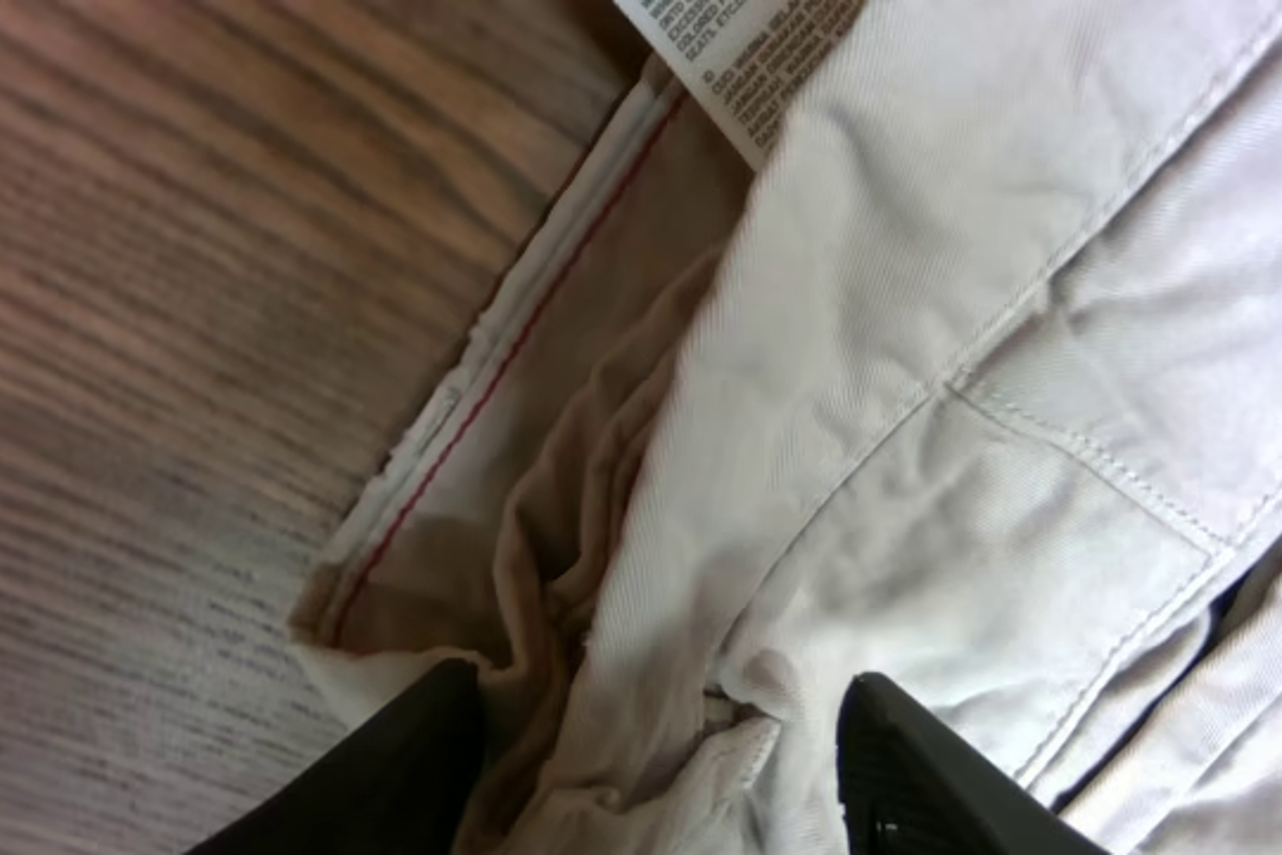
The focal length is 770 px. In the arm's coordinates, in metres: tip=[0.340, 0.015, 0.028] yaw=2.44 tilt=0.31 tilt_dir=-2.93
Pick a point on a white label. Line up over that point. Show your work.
White label: pixel (744, 48)
Where the gripper would land: (642, 642)
Offset right in the picture: about 0.017 m
Offset up in the picture: about 0.084 m
Picture right, in the arm's axes = (cos(yaw), sin(yaw)) = (cos(2.44), sin(2.44)) = (-0.764, 0.645)
Picture up, in the arm's axes = (-sin(yaw), cos(yaw)) = (-0.645, -0.764)
Move = offset right * picture right + offset up * picture up = 0.017 * (-0.764, 0.645) + 0.084 * (-0.645, -0.764) = (-0.067, -0.053) m
Target = tip + move = (0.340, 0.015) + (-0.067, -0.053) = (0.273, -0.038) m
Length of the move = sqrt((-0.067)^2 + (-0.053)^2) = 0.085 m
Lined up already (within 0.02 m)? 0.085 >= 0.02, so no
